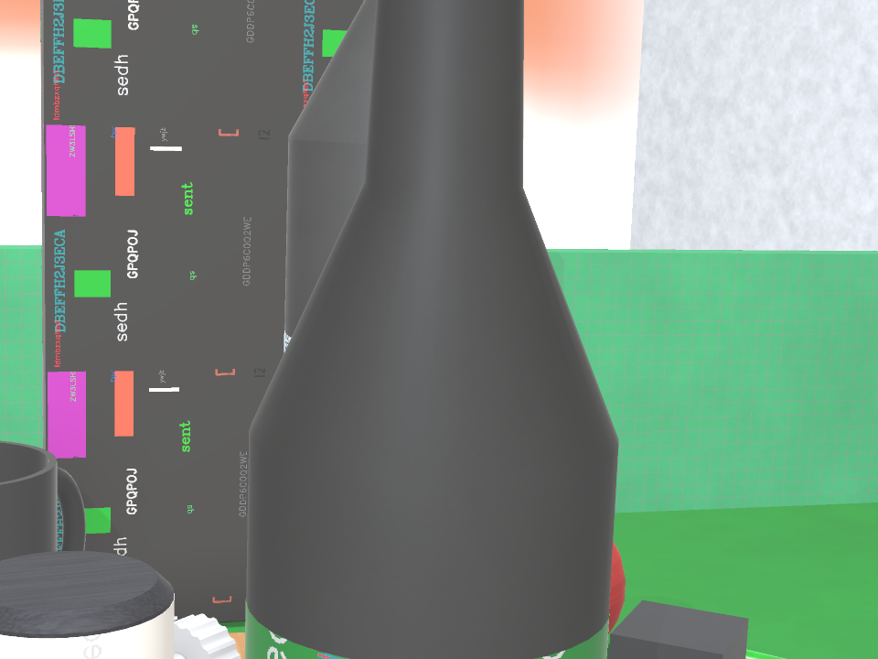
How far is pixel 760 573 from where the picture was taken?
2.721ft

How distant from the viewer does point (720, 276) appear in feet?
3.576

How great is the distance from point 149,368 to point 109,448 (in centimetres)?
4.1

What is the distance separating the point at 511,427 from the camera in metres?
0.285

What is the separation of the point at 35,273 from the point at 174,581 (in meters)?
0.324

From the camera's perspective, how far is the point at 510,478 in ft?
0.928

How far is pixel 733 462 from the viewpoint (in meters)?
1.118

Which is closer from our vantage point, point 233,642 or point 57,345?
point 233,642

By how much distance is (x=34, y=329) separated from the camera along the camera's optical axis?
3.198 ft

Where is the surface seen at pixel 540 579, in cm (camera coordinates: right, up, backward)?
(1.9, -4.7, -29.0)

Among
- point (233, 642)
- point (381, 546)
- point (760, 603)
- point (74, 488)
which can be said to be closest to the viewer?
point (381, 546)

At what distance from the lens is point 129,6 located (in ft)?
2.188

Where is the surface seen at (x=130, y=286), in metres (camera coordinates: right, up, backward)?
(-0.138, 0.019, -0.687)

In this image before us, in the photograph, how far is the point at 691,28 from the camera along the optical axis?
5.677 metres

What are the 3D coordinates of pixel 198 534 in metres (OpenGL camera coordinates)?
(-0.112, -0.095, -0.715)

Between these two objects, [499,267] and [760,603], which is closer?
[499,267]

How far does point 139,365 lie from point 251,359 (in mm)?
51

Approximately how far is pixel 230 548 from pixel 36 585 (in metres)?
0.353

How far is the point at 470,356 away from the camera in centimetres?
28.6

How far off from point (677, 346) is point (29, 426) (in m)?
0.447

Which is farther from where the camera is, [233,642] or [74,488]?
[74,488]

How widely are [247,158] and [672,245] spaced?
5.245 metres

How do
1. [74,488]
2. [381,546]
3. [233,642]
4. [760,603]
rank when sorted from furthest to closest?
[760,603]
[74,488]
[233,642]
[381,546]
